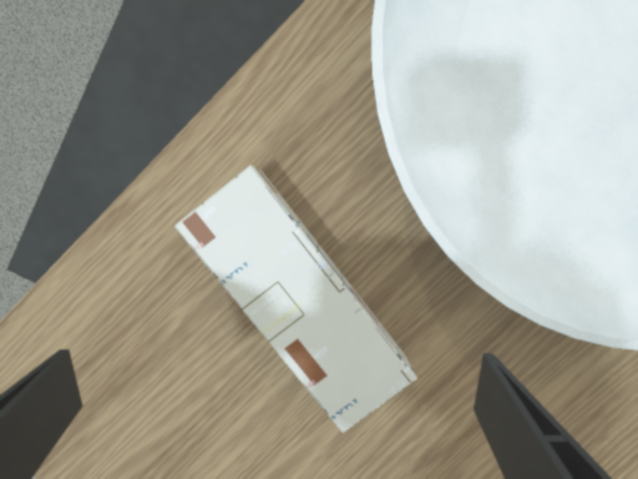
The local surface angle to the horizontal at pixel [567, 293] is 37 deg.
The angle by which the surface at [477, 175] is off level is 27 deg.
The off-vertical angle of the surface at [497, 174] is 89 deg.
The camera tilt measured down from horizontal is 84 deg.
